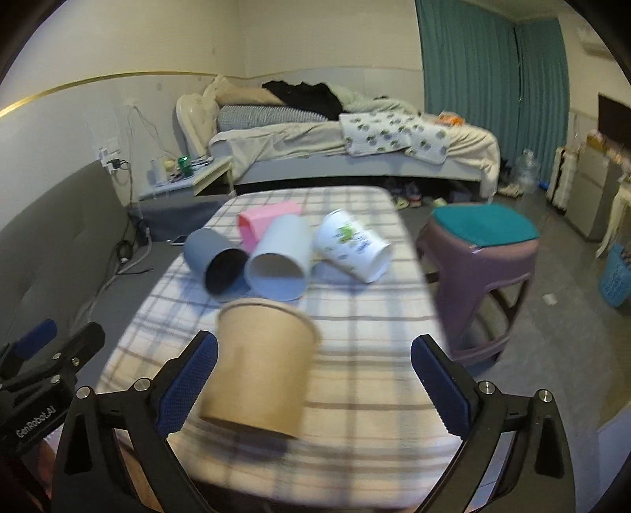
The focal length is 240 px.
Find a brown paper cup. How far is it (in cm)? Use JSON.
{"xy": [262, 364], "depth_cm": 13.9}
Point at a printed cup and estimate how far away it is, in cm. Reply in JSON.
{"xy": [355, 250], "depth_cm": 27.6}
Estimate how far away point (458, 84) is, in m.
1.969
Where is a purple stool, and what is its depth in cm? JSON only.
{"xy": [482, 268], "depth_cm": 41.6}
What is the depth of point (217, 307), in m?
0.286
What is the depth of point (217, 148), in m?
1.385
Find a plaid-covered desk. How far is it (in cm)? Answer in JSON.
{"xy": [366, 327], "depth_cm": 24.6}
